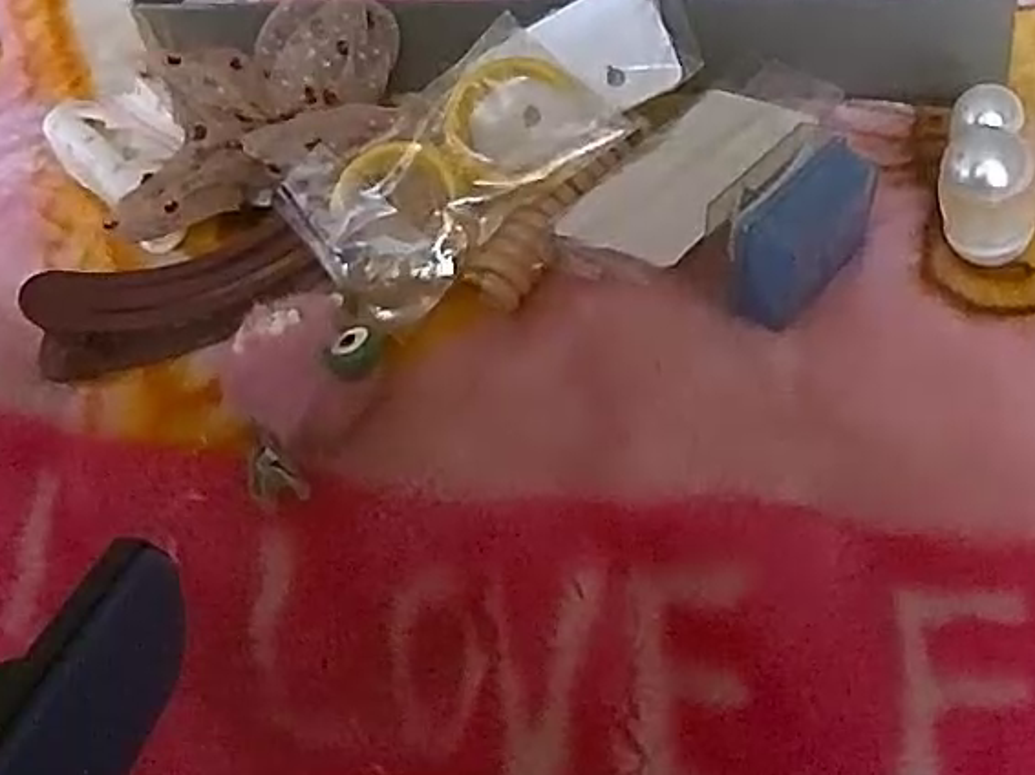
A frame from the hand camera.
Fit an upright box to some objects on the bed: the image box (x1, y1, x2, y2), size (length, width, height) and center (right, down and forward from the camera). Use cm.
blue box: [728, 137, 878, 331], [4.6, 1.7, 2.4], [7.0, -3.6, 26.3] cm

